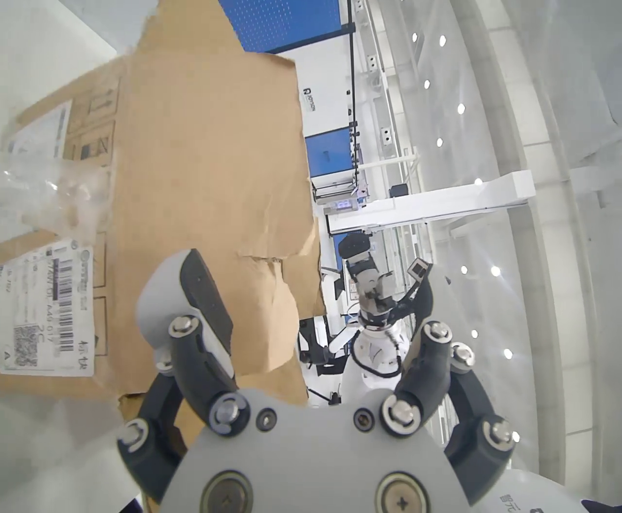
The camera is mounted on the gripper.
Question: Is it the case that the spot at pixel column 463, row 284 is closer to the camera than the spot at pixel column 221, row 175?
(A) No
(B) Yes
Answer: (A)

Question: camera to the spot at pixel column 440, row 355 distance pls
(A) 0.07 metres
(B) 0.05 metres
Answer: (A)

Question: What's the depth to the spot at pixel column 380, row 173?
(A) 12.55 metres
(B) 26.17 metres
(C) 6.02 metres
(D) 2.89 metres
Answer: (C)

